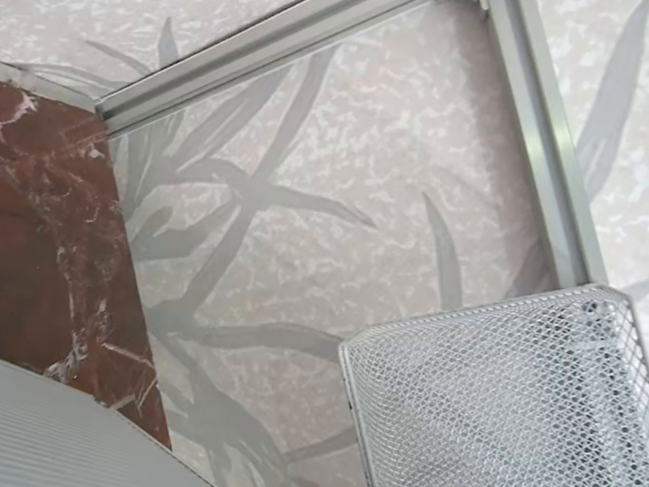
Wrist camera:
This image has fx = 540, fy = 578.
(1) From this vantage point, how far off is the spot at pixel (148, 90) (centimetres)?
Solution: 53.3
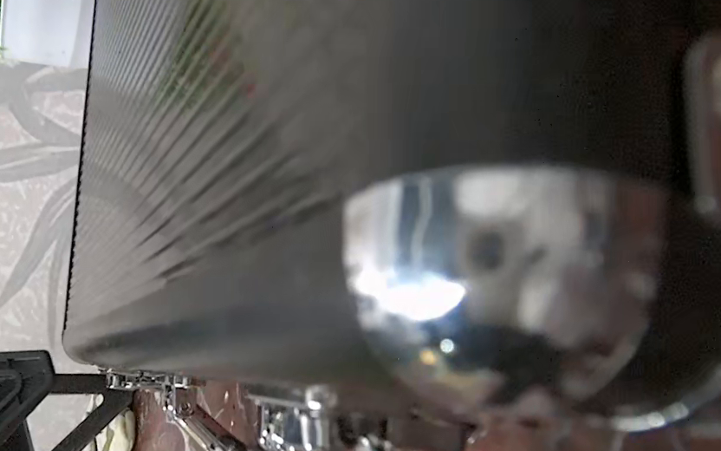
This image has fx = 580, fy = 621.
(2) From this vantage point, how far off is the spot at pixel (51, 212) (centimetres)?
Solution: 57.6
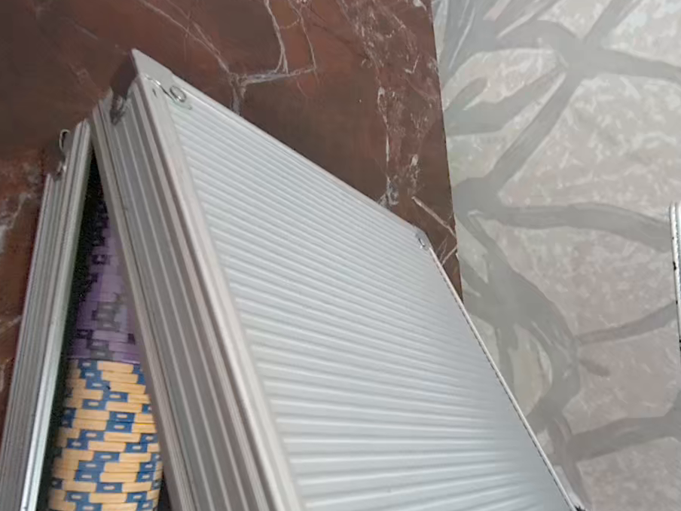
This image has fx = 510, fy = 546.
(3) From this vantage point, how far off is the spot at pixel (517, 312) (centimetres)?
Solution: 53.3
